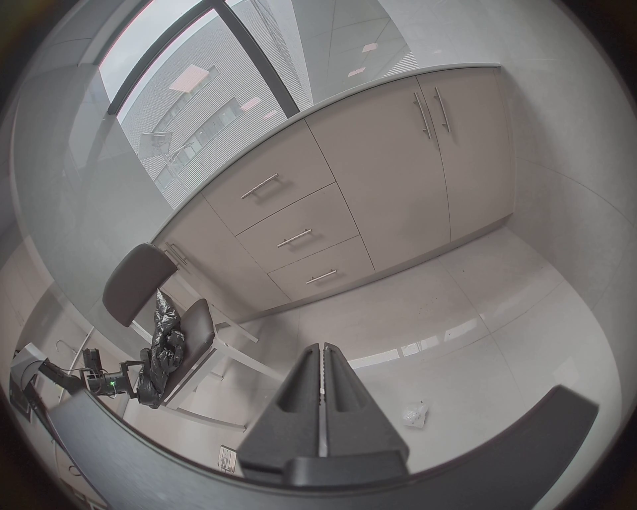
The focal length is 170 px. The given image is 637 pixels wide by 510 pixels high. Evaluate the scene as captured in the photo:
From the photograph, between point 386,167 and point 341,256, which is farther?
point 341,256

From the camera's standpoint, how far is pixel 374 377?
517mm

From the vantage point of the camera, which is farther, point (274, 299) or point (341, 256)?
point (274, 299)

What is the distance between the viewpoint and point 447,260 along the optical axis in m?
0.722

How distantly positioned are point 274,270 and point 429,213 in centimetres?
67.5

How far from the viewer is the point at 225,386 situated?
2.396 ft

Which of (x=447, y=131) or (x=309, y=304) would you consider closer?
(x=447, y=131)

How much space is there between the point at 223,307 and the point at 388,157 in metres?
1.103

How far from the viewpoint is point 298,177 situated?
0.506 meters

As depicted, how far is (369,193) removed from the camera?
535mm

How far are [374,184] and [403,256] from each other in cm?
34.8

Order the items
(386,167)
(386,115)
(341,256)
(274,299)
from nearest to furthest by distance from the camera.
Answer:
(386,115) < (386,167) < (341,256) < (274,299)

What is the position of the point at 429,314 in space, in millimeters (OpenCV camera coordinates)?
(433, 232, 591)

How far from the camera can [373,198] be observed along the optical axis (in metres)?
0.546

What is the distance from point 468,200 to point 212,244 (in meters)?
1.065

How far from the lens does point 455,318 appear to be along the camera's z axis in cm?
52.2

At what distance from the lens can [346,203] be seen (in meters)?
0.561

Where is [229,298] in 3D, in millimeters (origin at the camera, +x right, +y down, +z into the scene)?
(-504, 234, 869)

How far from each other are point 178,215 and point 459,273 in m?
1.239

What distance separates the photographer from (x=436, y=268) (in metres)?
0.725

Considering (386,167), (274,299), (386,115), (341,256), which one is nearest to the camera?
(386,115)

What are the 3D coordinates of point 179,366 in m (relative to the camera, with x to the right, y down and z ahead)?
(-0.403, 0.317, 0.349)

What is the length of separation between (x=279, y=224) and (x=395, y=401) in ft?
2.382
